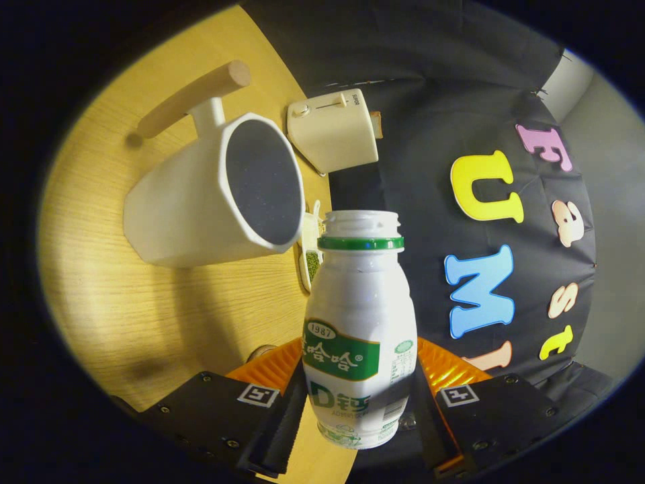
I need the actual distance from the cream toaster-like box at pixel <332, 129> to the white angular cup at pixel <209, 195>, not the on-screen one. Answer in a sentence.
The segment joining the cream toaster-like box at pixel <332, 129> and the white angular cup at pixel <209, 195> has a length of 36.2 cm.

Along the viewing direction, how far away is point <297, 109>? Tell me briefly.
From the lens, point <297, 109> is about 35.0 cm away.

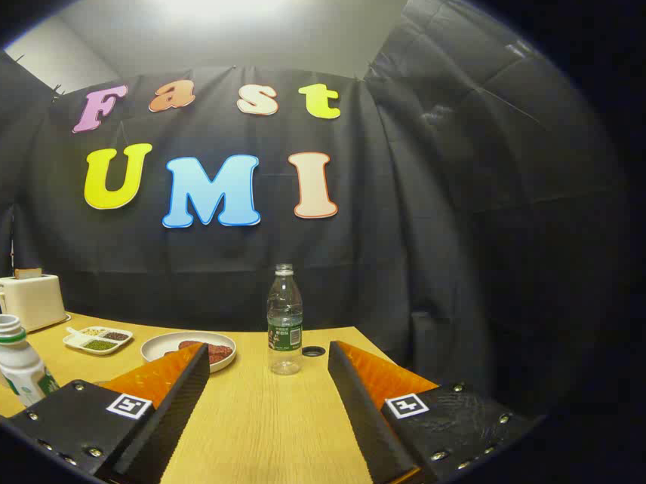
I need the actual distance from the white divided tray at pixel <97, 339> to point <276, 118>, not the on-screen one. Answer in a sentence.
The segment joining the white divided tray at pixel <97, 339> and point <276, 118> has a length of 104.7 cm.

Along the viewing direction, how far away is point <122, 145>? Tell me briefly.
From the lens, point <122, 145> is about 67.2 cm away.

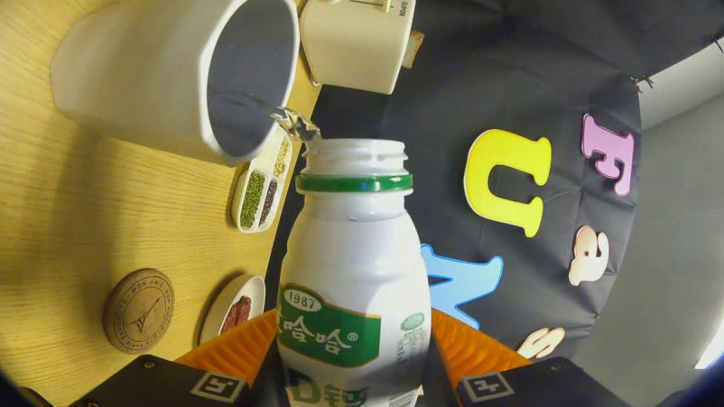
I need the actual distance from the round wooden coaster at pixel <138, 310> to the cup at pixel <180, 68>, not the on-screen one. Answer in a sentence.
The segment joining the round wooden coaster at pixel <138, 310> and the cup at pixel <180, 68> has a length of 22.1 cm.

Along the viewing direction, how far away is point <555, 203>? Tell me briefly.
From the lens, point <555, 203> is about 75.6 cm away.

